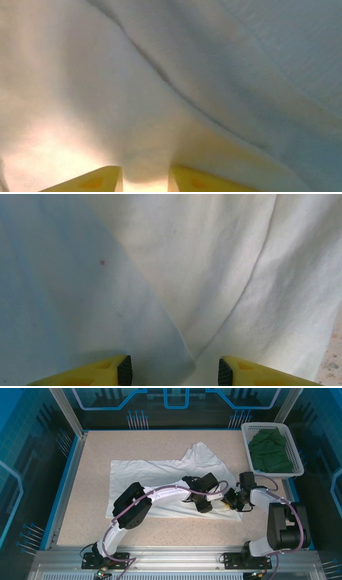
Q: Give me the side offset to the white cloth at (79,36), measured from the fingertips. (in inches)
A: left by 0.7 inches
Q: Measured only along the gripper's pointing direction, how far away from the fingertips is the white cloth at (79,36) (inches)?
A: 0.6 inches
